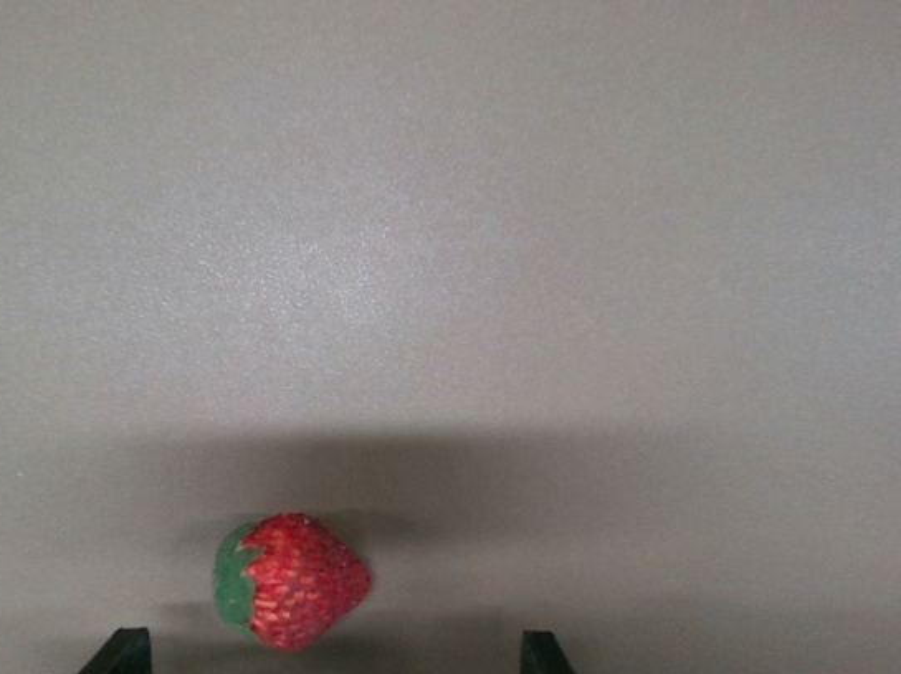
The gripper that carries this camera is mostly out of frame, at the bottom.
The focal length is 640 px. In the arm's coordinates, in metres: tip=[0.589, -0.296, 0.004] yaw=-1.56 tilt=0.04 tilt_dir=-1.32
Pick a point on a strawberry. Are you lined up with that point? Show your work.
Strawberry: pixel (290, 577)
Going straight down, the gripper lands at: (337, 631)
Offset right in the image ≈ -0.010 m
Offset up in the image ≈ 0.024 m
Image right, in the arm's axes = (cos(yaw), sin(yaw)) = (cos(-1.56), sin(-1.56)) = (0.011, -1.000)
Image up, in the arm's axes = (-sin(yaw), cos(yaw)) = (1.000, 0.011)
Move = offset right × image right + offset up × image up = -0.010 × (0.011, -1.000) + 0.024 × (1.000, 0.011) = (0.024, 0.010) m
Target = tip + move = (0.589, -0.296) + (0.024, 0.010) = (0.613, -0.286) m
Length of the move = √(0.024² + 0.010²) = 0.026 m
Lined up (within 0.02 m)? 0.026 ≥ 0.02, so no
